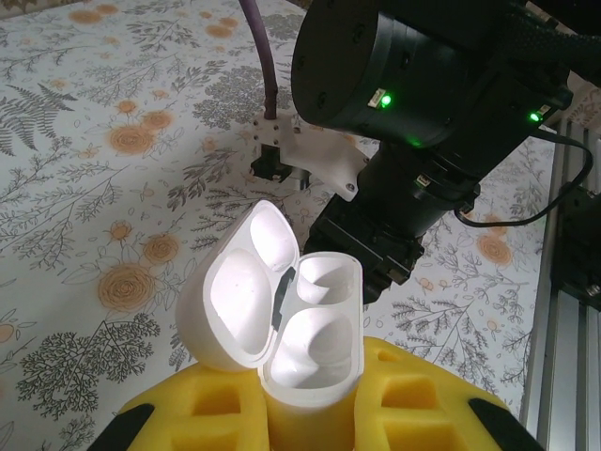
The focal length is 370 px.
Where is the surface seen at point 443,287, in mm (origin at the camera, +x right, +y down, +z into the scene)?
(133, 59, 346)

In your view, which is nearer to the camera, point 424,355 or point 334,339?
point 334,339

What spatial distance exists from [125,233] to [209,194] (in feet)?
0.28

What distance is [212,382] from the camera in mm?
67

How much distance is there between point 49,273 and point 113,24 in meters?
0.40

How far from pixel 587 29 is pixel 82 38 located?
21.35 inches

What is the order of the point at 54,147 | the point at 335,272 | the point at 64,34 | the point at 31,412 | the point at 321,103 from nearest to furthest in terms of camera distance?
the point at 335,272 < the point at 321,103 < the point at 31,412 < the point at 54,147 < the point at 64,34

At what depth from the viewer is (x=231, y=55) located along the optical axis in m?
0.53

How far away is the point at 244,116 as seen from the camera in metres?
0.44

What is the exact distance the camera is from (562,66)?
5.70 inches

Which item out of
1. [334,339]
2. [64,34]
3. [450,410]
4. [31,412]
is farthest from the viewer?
[64,34]

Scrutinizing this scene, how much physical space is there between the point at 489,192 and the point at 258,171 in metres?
0.34

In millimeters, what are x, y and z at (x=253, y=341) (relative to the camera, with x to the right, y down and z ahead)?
(-10, 23, 73)

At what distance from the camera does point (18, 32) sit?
1.474 feet

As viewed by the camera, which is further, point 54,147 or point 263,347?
point 54,147

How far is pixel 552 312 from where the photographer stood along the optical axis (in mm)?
357

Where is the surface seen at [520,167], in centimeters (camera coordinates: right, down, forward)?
(30.4, -8.2, 50.8)

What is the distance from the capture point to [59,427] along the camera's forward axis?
215mm

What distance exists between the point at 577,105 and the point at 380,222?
2.015 feet

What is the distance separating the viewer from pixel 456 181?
0.635 feet

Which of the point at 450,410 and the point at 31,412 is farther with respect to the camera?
the point at 31,412

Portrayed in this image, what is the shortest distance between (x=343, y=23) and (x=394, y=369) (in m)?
0.12

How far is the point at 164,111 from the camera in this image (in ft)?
1.37
